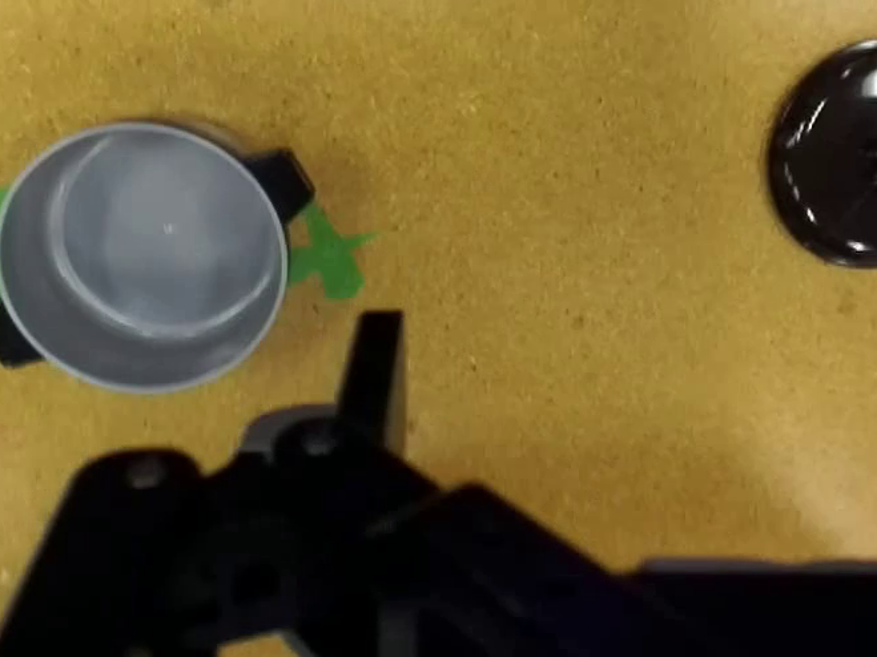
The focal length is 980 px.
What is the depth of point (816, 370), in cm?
54.9
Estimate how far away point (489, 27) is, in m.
0.481
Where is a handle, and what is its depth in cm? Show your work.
Position in the image: (277, 172)
Opposite edges: (264, 153), (302, 209)
Size in the image = √((302 - 264)² + (209 - 153)²) = 68 px
Physical size ≈ 3.0 cm
Depth = focal length × physical size / size in the image = 980 × 3.0 / 68 = 43.2 cm
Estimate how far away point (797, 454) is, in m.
0.560
